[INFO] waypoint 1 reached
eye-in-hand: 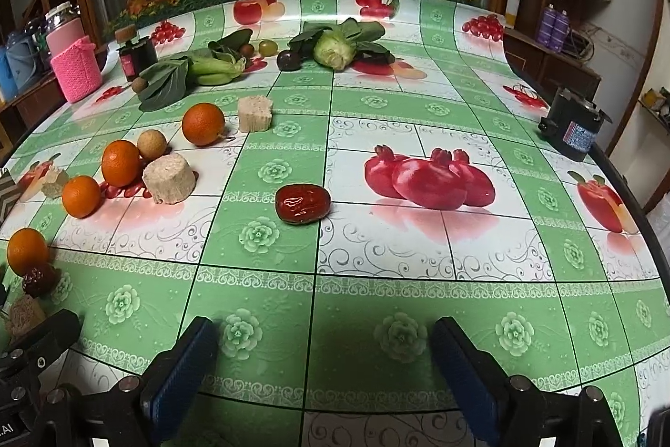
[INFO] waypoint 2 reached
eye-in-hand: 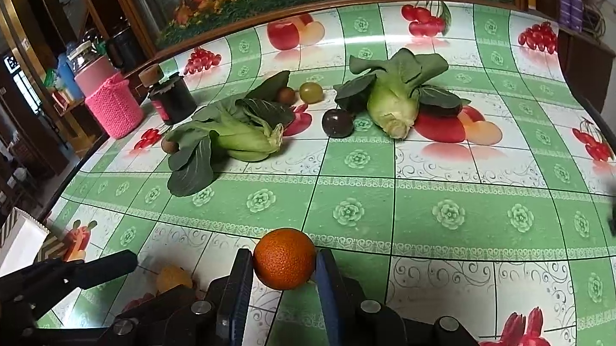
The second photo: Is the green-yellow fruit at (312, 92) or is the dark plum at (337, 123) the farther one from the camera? Ranking the green-yellow fruit at (312, 92) and the dark plum at (337, 123) by depth, the farther comes out as the green-yellow fruit.
